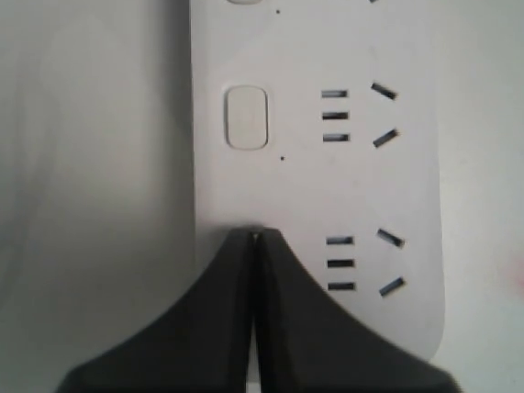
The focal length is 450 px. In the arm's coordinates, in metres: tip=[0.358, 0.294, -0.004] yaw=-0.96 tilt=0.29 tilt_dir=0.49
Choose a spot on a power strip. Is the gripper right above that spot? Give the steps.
Power strip: pixel (322, 182)
Spot straight below the gripper: (247, 258)
Error right in the picture: about 0.020 m
Error up in the picture: about 0.027 m
Picture right, in the arm's axes = (cos(yaw), sin(yaw)) = (cos(-0.96), sin(-0.96)) = (0.574, -0.819)
Picture up, in the arm's axes = (-sin(yaw), cos(yaw)) = (0.819, 0.574)
Move = error right * picture right + error up * picture up = 0.020 * (0.574, -0.819) + 0.027 * (0.819, 0.574) = (0.034, -0.001) m
Target = tip + move = (0.358, 0.294) + (0.034, -0.001) = (0.392, 0.293) m
Distance to move = sqrt(0.034^2 + (-0.001)^2) = 0.034 m
Lined up (within 0.02 m)? 0.034 >= 0.02, so no
